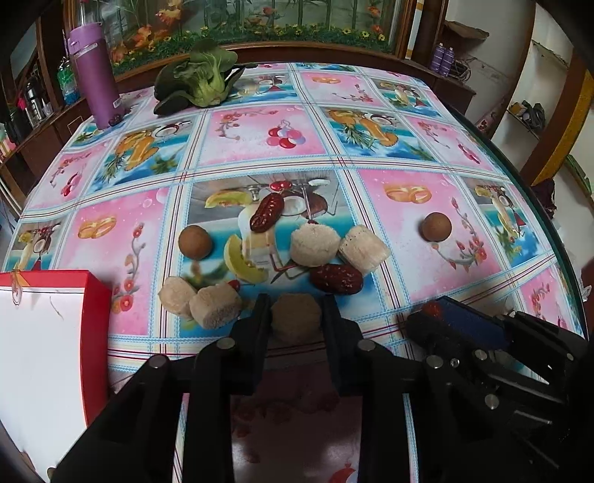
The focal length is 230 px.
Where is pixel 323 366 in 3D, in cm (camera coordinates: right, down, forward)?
(1.6, 6.6, 11.1)

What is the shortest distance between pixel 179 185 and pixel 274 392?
17.4 centimetres

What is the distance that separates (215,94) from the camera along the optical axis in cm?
24.9

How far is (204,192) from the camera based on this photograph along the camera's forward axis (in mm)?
174

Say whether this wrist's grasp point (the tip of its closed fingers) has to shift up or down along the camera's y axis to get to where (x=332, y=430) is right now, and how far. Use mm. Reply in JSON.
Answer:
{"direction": "down", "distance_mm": 63}

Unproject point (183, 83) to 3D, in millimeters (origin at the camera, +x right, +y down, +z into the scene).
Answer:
(-147, -215, 221)

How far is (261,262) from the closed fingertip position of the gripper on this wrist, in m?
0.034

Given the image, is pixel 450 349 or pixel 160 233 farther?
pixel 160 233

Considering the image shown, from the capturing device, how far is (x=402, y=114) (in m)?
0.297

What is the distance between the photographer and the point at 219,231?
0.507ft

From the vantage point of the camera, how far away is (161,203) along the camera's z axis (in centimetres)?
16.6

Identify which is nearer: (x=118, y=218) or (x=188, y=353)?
(x=188, y=353)

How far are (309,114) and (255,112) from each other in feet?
0.227

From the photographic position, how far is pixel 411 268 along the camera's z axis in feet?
0.482

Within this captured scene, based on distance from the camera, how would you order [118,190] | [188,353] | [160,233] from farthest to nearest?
[118,190], [160,233], [188,353]

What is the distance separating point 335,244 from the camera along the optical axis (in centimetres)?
12.8

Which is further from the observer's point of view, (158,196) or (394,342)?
(158,196)

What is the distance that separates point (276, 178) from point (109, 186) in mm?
182

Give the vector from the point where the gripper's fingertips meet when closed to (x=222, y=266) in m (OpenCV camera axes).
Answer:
(-0.045, -0.021, 0.010)

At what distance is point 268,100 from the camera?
0.281 m

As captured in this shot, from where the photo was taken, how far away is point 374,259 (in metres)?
0.123

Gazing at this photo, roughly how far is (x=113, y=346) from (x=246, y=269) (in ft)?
0.354

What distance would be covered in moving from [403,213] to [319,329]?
12.3cm

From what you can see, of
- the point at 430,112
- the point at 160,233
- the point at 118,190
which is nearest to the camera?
the point at 160,233

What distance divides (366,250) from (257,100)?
0.920 ft

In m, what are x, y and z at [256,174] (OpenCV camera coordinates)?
(-0.032, -0.060, 0.187)

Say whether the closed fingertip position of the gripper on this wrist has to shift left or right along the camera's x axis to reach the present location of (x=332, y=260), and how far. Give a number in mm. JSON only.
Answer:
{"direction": "right", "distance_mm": 22}
